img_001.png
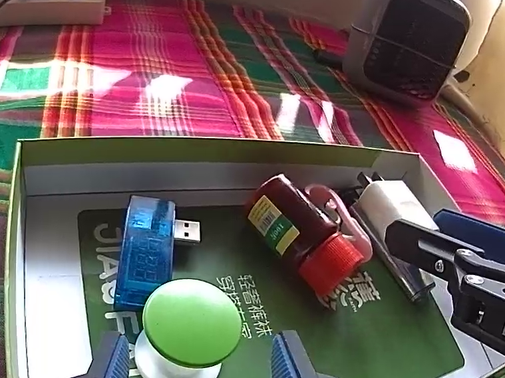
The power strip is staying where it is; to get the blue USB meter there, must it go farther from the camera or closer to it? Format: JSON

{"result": "farther"}

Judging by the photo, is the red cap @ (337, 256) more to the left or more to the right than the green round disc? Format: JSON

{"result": "right"}

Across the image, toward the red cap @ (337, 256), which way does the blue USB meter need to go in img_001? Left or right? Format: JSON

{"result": "right"}

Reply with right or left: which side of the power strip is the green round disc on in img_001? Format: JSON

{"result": "right"}

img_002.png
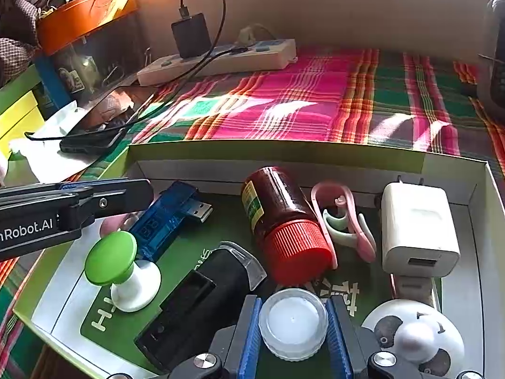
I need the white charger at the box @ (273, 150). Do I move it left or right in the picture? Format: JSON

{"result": "left"}

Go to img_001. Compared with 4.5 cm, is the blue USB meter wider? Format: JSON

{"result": false}

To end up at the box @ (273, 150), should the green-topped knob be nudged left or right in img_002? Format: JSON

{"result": "right"}

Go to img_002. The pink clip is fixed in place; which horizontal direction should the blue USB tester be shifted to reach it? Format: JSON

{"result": "right"}

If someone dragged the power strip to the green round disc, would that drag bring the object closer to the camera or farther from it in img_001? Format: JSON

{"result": "closer"}

